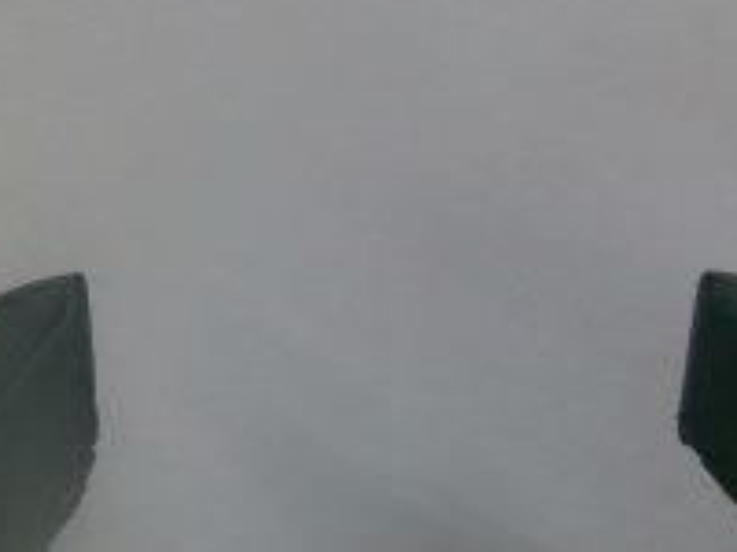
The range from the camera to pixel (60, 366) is 3.2 inches.
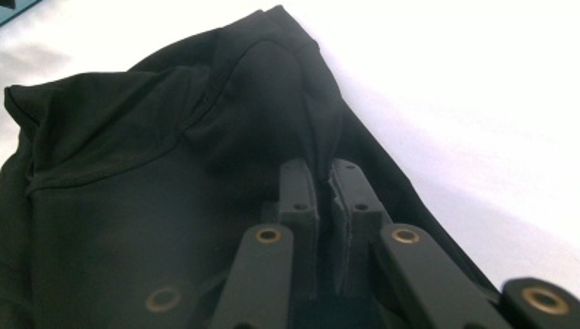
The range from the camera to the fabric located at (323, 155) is 5.1 inches.
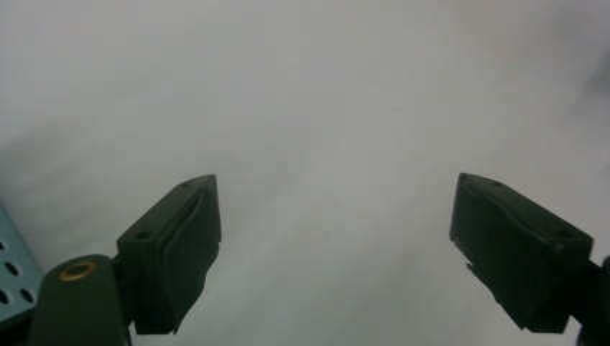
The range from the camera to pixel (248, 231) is 7.5 inches.
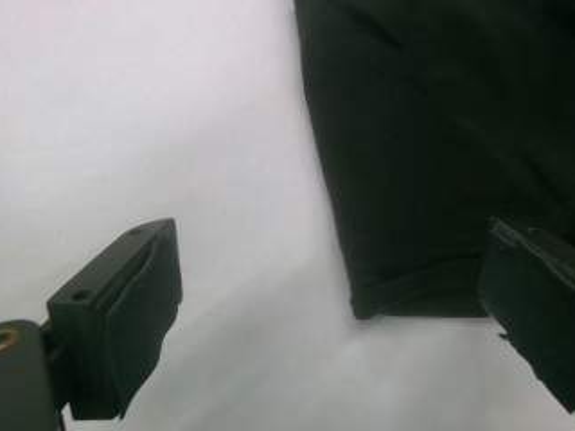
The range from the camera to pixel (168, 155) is 6.4 inches.
